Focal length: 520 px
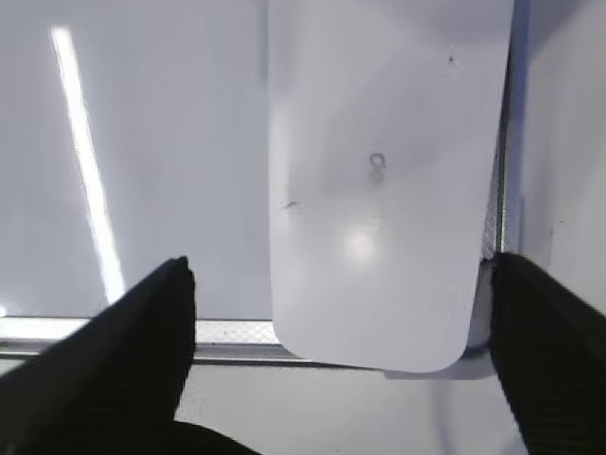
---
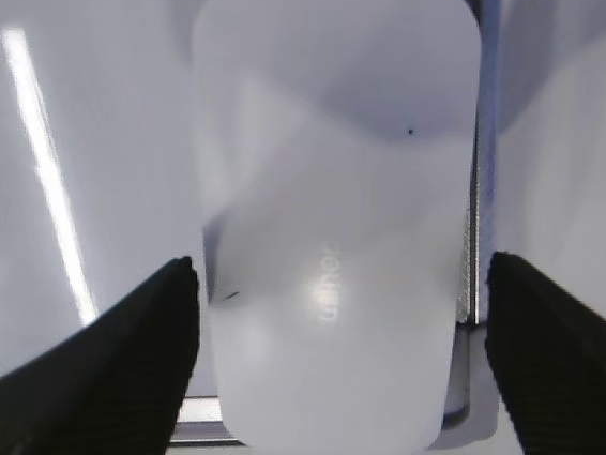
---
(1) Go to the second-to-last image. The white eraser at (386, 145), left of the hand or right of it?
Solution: right
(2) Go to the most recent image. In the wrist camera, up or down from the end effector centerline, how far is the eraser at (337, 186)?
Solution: up 2 centimeters
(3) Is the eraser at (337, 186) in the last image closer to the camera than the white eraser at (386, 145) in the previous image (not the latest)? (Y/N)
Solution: Y
